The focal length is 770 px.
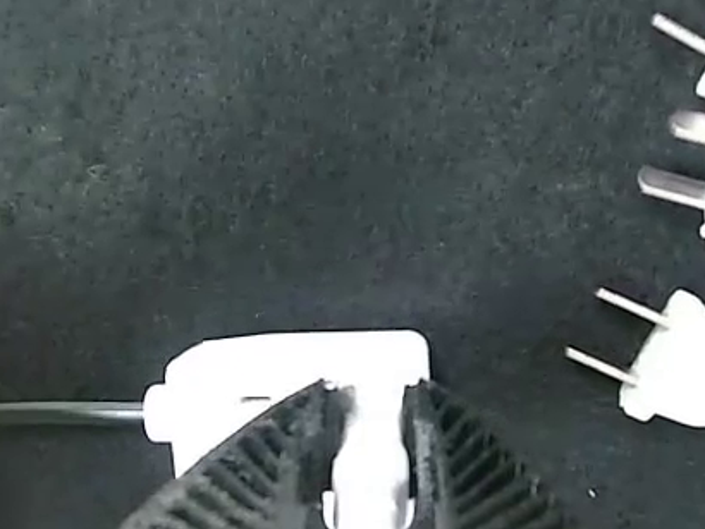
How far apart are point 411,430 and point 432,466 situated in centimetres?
1.2

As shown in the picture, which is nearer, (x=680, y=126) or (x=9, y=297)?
(x=680, y=126)

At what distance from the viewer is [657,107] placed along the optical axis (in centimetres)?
13.4

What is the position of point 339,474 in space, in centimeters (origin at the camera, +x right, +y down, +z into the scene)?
(-0.2, 3.3, 12.1)

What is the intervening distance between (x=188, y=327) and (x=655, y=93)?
0.321ft

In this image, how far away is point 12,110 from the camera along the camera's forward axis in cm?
15.2

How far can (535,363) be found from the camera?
0.147m

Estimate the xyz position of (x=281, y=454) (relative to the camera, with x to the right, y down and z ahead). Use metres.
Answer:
(-0.010, 0.028, 0.114)

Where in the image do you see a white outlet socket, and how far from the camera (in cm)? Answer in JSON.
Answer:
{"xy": [286, 378], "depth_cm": 14.5}

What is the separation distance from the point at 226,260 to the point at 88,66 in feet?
0.136

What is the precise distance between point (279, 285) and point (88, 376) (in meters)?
0.044

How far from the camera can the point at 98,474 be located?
0.166 meters

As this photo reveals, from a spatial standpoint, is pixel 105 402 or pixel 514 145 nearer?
pixel 514 145

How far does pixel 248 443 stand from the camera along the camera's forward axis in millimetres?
115

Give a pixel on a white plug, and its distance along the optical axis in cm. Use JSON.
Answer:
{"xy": [372, 505], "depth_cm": 11.6}

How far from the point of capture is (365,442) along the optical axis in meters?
0.124

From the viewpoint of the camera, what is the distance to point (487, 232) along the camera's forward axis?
143 mm

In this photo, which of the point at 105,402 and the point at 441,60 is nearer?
the point at 441,60

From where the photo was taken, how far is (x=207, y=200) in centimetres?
15.0
